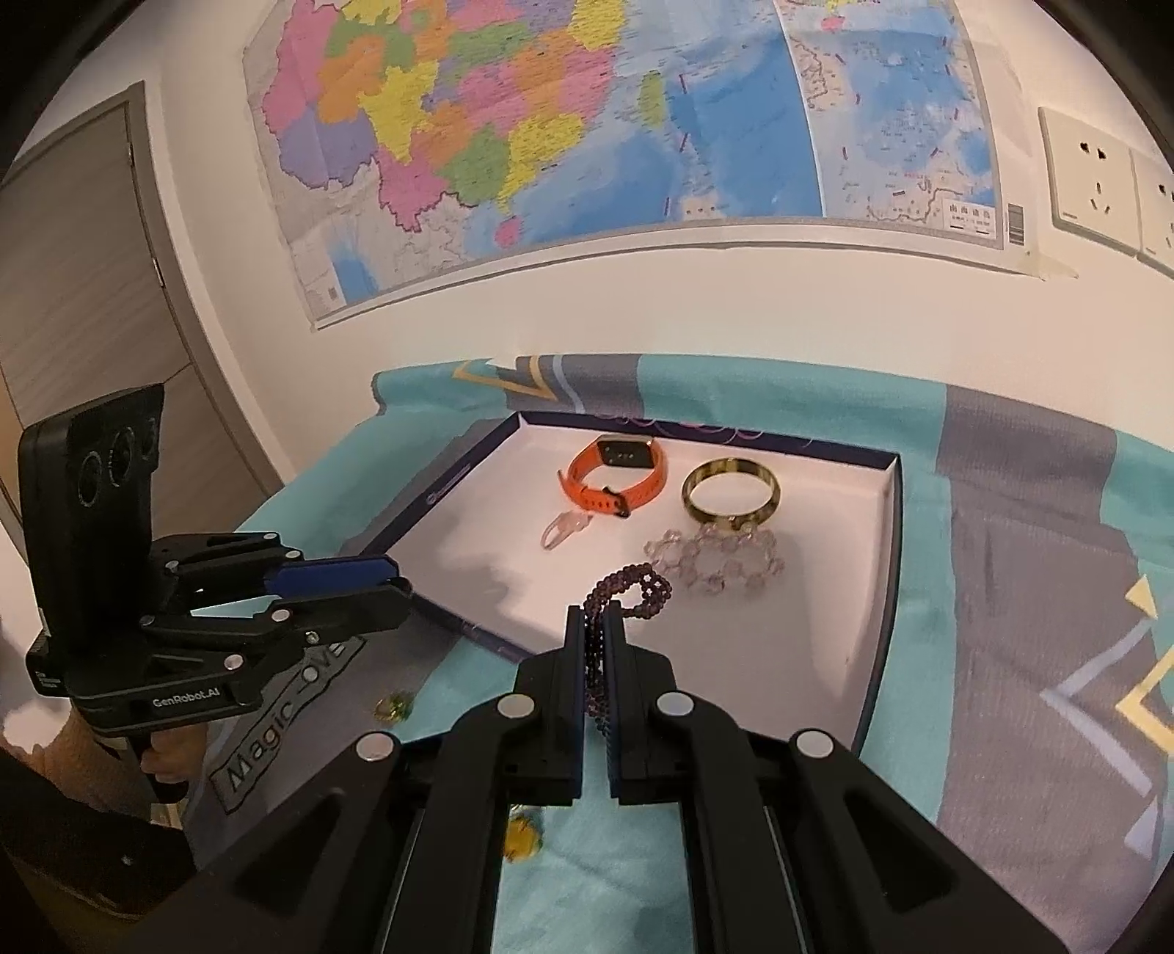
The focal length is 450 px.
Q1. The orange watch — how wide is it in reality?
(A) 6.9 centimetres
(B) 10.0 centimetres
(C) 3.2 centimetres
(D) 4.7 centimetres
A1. (A)

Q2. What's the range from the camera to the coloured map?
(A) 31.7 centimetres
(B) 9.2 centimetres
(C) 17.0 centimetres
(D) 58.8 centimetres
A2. (A)

